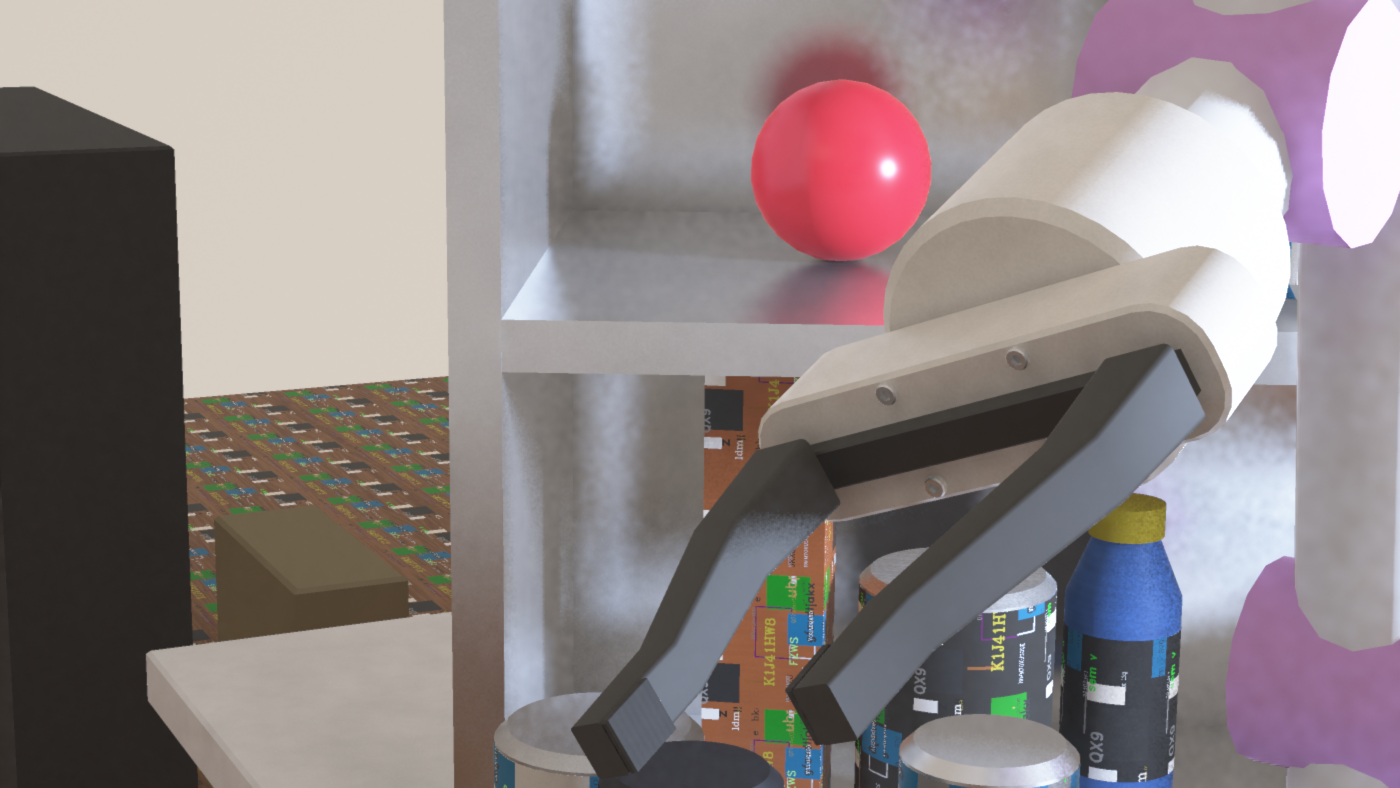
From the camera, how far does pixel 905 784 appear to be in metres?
0.707

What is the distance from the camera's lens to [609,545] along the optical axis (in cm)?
105.8

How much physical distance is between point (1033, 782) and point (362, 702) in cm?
51.9

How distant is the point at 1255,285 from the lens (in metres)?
0.481

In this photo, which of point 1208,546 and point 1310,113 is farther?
point 1208,546

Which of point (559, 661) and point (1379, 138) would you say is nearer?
point (1379, 138)

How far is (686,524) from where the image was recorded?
1055 millimetres

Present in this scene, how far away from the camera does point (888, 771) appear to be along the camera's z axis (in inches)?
35.35

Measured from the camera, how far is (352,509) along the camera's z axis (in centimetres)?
442.4

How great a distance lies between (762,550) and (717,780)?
0.193 metres

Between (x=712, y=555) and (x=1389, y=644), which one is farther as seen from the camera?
(x=1389, y=644)

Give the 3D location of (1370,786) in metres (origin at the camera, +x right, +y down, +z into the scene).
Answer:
(0.190, 0.111, 0.687)

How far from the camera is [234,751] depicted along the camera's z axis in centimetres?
107.6

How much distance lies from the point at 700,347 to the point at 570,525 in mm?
281

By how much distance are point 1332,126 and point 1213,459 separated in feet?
1.567

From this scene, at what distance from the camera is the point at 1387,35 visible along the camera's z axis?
1.961 ft

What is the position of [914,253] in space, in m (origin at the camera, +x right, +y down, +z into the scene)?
(0.046, -0.030, 0.523)
